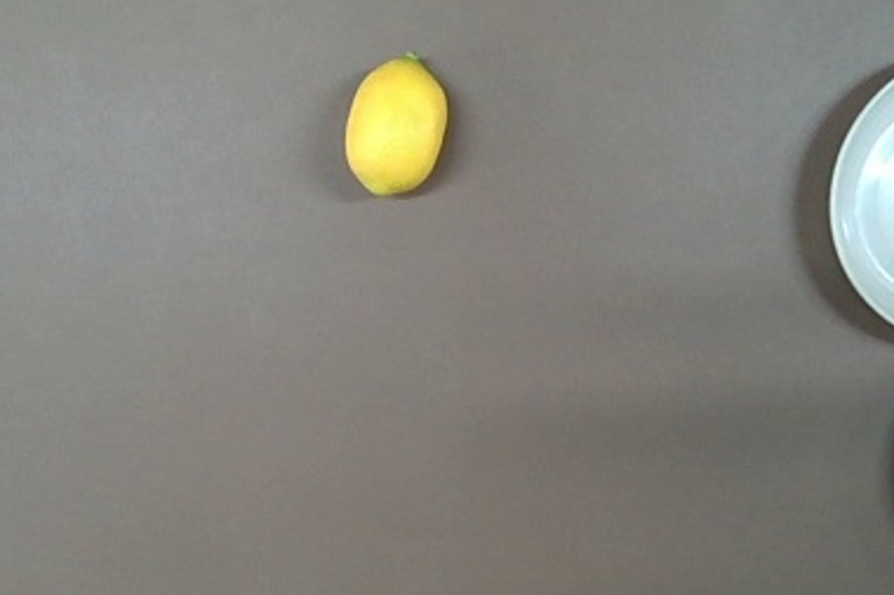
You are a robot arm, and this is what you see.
Does the lemon seen at (396, 118) surpass 30 mm in width? Reply YES or NO.

YES.

From this vantage point, how far off is the lemon seen at (396, 118)?

Maybe 562 mm.

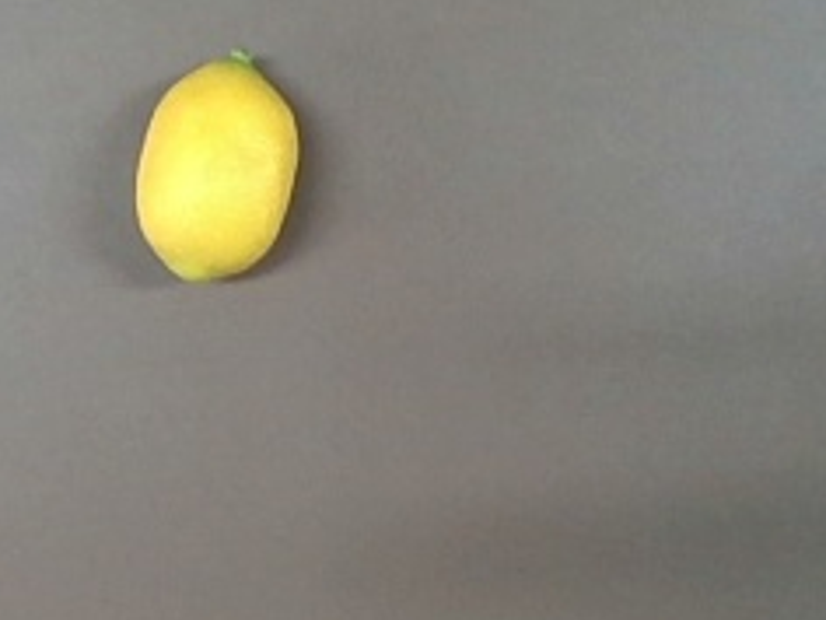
From this vantage point, how far off is the lemon seen at (215, 187)?

Maybe 522 mm.

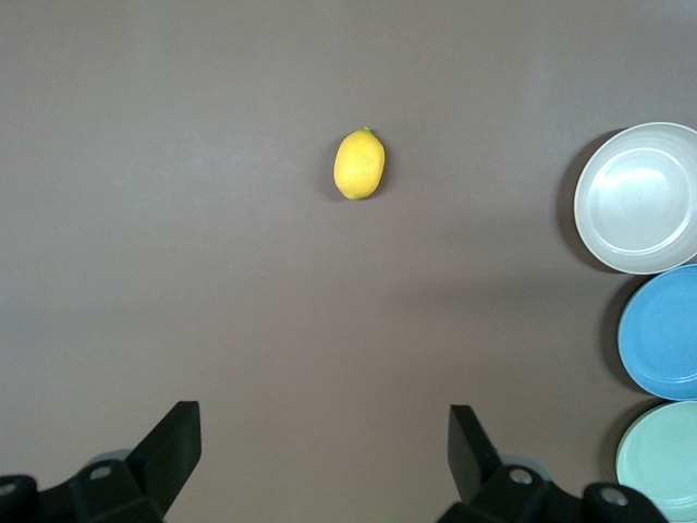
From this vantage point, how far off is the plate seen at (635, 202)?

Maybe 562 mm.

